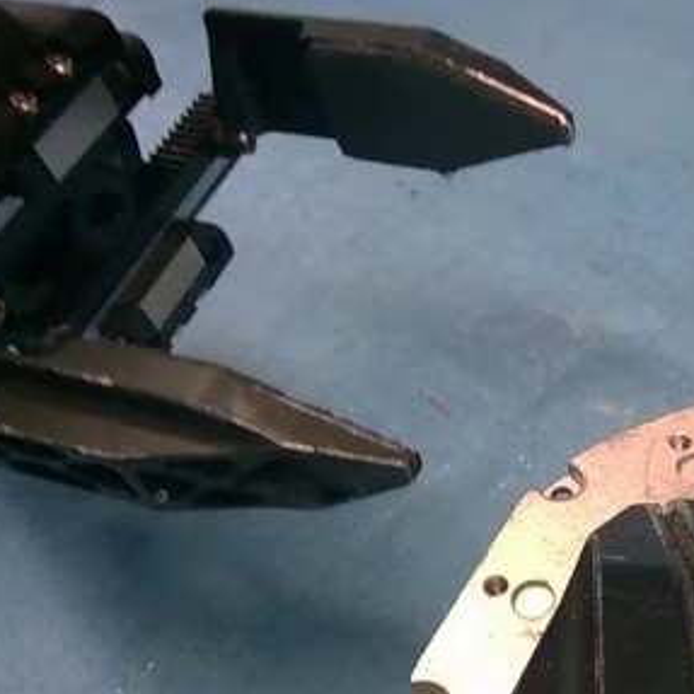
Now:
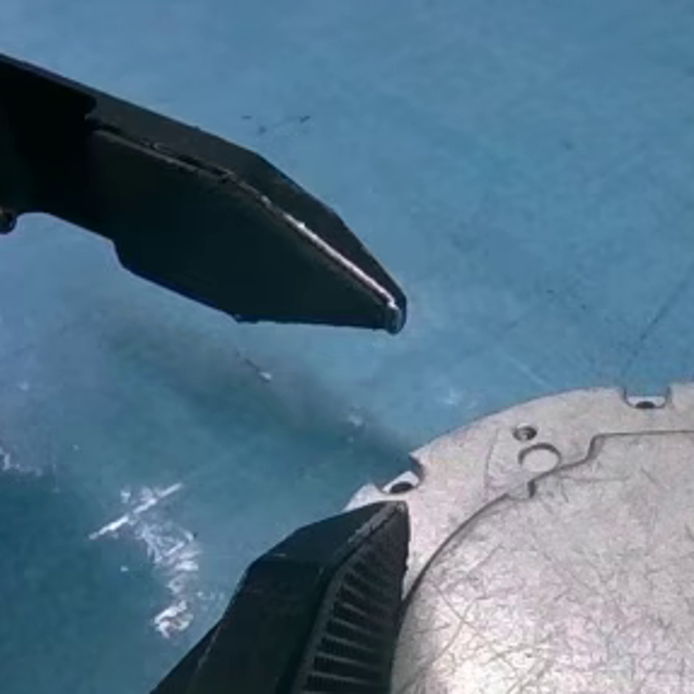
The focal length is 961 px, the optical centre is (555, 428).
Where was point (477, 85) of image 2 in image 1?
[596, 120]
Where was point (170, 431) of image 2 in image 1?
hidden
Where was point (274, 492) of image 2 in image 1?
[469, 508]
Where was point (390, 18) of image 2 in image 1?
hidden
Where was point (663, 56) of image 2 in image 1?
out of view
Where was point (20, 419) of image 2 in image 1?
hidden
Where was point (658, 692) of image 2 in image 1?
out of view
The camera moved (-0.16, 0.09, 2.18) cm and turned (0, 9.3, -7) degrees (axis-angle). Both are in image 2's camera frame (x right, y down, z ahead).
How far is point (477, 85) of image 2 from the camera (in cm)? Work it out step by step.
Match in image 1: (596, 120)
Lens distortion: small
Corrected for the turn = (596, 120) rotated by (0, -9.3, 7) degrees = (477, 117)
Parallax in y = 117 - 85 = 32 px
Pixels from centre = 117 - 428 = -311 px
Depth = (focal length * move down - pixels from centre * move ahead) / parallax = (961 * 0.09 - (-311) * 2.18) / 32 = (86.49 - (-677.98)) / 32 = 764.47 / 32 = 23.9 cm
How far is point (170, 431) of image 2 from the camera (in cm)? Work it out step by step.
Match in image 1: hidden, so can't triangulate
Depth by eye ≈ 16.7 cm
